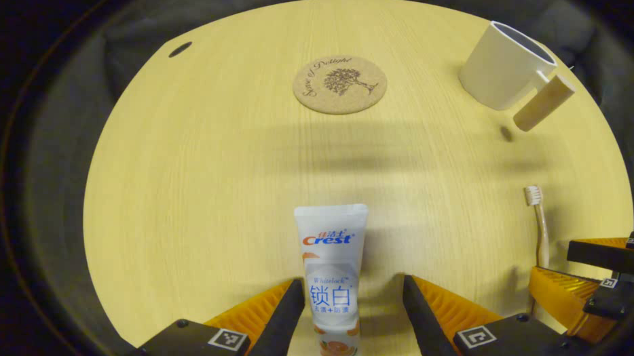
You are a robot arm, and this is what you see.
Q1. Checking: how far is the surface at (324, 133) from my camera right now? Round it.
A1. 0.18m

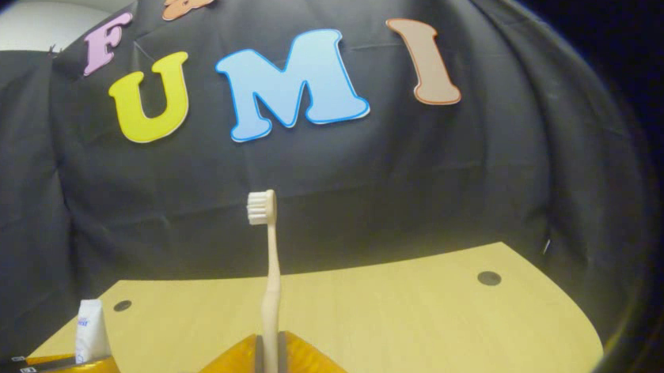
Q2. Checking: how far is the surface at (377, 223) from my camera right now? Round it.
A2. 0.62m

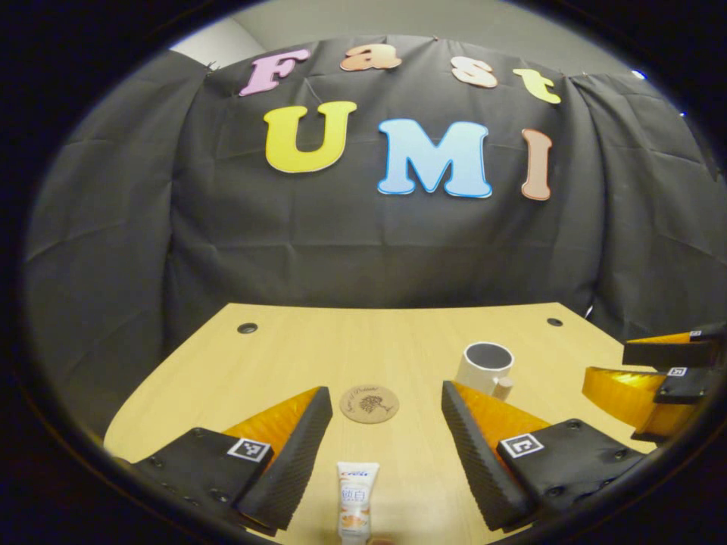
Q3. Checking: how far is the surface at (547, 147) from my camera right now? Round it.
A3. 0.66m

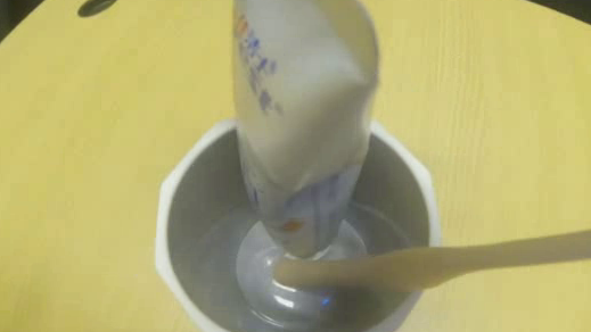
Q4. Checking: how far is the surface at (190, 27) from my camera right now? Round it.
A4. 0.32m

